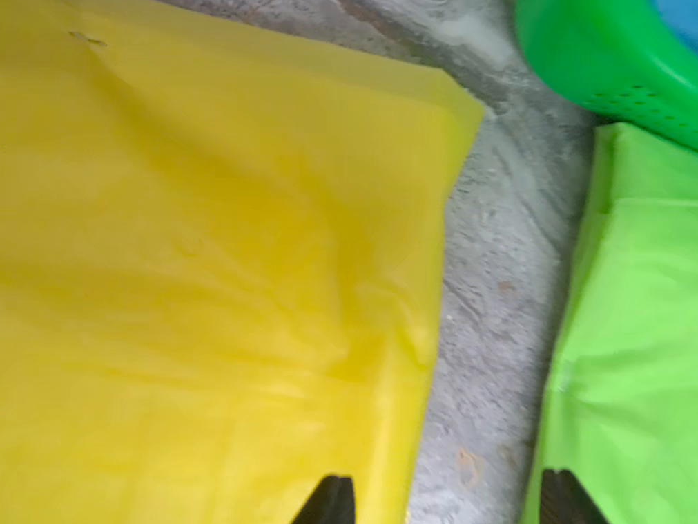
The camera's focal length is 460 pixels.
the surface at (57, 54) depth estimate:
17.9 centimetres
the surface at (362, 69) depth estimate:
17.8 centimetres
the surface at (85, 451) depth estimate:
18.0 centimetres
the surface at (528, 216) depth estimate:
19.7 centimetres
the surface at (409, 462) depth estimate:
18.5 centimetres
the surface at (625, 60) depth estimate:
11.5 centimetres
